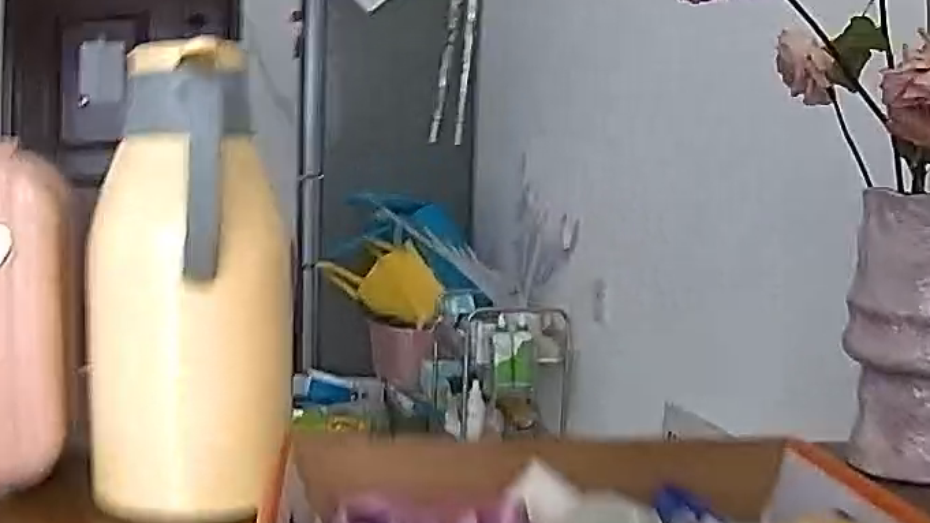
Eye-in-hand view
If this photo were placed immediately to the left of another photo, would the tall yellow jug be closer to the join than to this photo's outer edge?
no
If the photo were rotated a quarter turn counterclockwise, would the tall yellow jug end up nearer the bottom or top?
bottom
